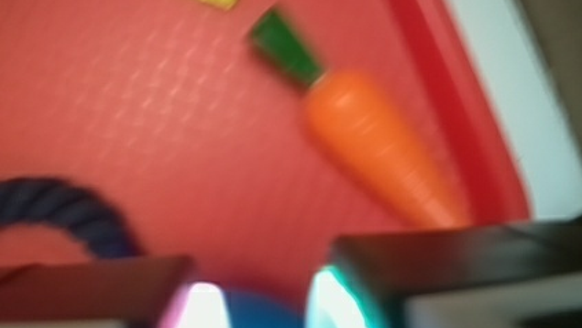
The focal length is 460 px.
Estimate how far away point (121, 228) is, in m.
0.172
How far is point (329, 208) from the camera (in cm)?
19.2
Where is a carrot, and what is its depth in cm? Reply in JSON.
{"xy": [354, 120], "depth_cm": 17.6}
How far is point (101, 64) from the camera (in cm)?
18.3
